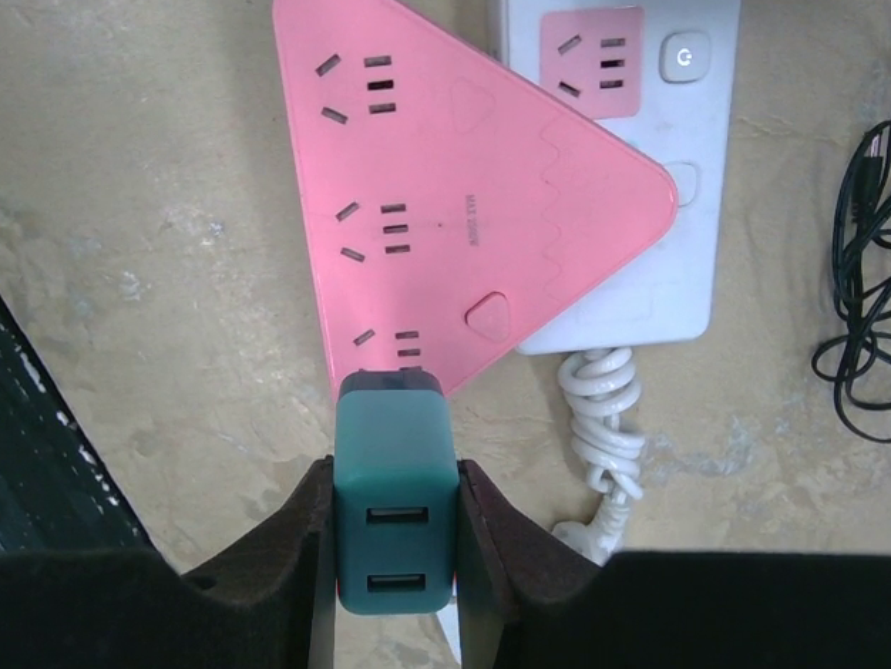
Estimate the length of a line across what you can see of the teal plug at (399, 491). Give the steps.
Actual span ≈ 2.0 cm
Edge pixels: (335, 494), (457, 490)
Span in the image = √((457 − 335)² + (494 − 490)²) = 122 px
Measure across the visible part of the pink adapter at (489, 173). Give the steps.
Actual span ≈ 10.1 cm
Edge pixels: (302, 202), (636, 151)
Span in the image = √((636 − 302)² + (202 − 151)²) = 338 px
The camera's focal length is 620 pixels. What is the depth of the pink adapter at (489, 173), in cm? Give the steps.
Depth = focal length × actual span / span in the image = 620 × 10.1 / 338 = 18.5 cm
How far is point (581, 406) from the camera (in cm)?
25.7
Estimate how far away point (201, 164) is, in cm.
23.8
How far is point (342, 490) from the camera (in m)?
0.10
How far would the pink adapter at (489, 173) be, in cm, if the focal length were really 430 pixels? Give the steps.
Depth = focal length × actual span / span in the image = 430 × 10.1 / 338 = 12.8 cm
